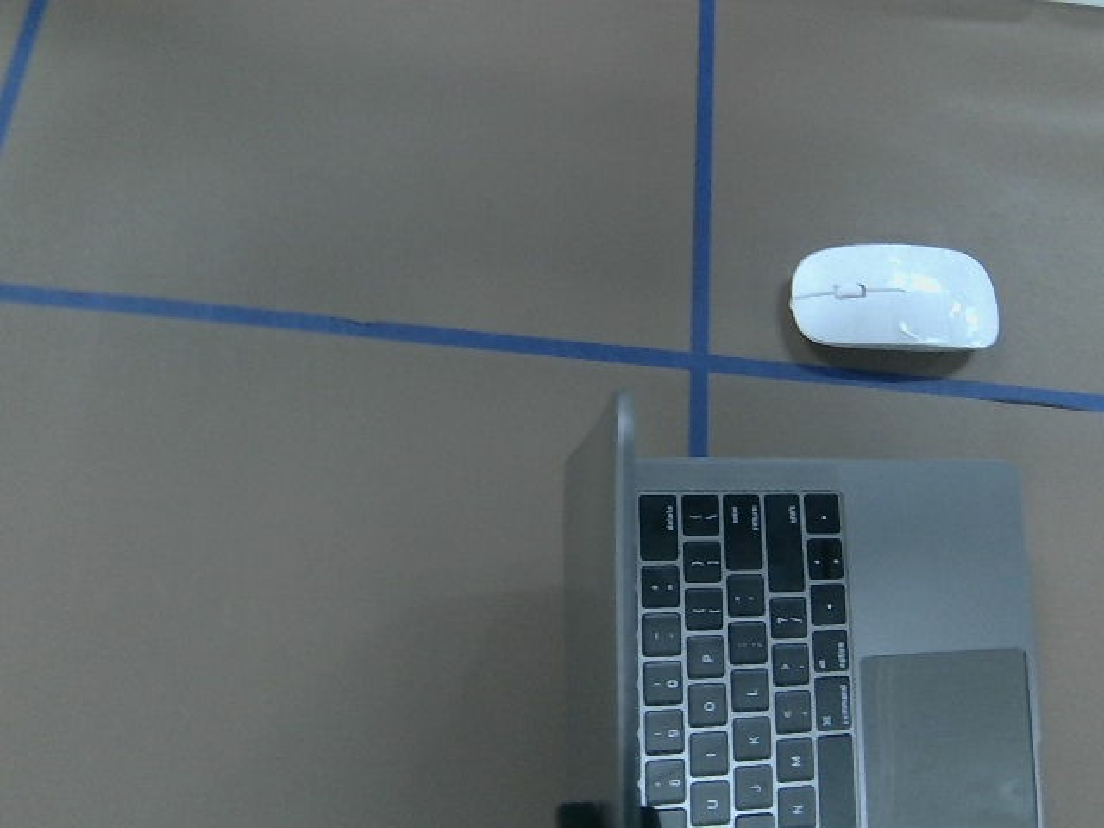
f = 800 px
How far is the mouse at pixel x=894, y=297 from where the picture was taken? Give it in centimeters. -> 42.2 cm
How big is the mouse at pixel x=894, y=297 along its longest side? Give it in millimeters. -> 109 mm
